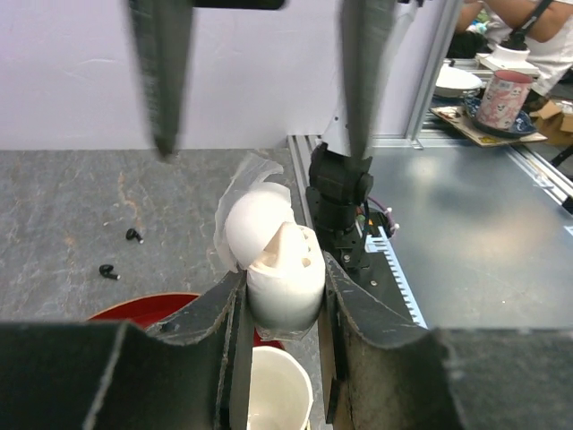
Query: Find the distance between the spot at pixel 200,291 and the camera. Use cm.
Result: 47.6
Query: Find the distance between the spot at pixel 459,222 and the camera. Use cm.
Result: 61.8
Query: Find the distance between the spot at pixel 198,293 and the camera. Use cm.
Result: 47.3
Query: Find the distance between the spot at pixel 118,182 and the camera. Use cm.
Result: 64.5
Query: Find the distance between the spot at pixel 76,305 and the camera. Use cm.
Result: 44.6
